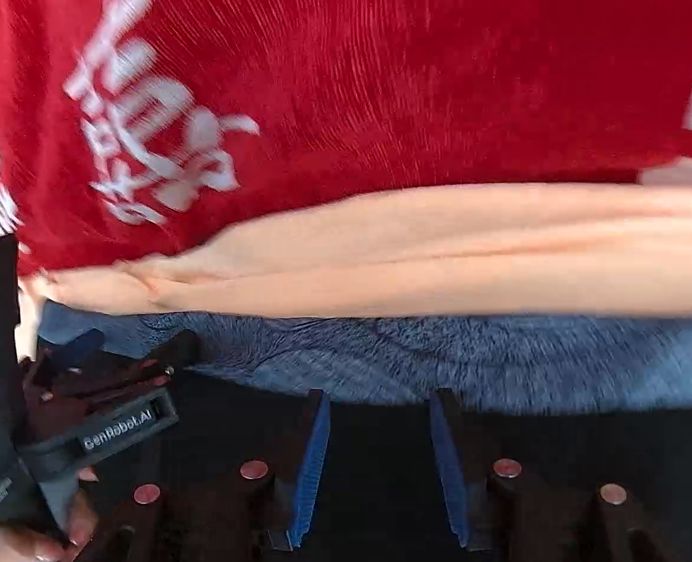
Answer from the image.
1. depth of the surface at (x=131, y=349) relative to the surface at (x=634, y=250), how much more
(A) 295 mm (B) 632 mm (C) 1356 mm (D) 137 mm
(D)
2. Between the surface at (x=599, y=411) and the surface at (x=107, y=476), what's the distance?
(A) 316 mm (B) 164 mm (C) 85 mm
(A)
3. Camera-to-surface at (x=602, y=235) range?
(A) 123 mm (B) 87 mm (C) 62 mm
(A)
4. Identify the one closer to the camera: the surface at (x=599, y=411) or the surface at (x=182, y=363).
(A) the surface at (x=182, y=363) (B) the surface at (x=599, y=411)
(B)
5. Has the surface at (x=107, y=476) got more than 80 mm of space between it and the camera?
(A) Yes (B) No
(A)
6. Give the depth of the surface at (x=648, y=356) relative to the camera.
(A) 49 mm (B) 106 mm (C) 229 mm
(B)
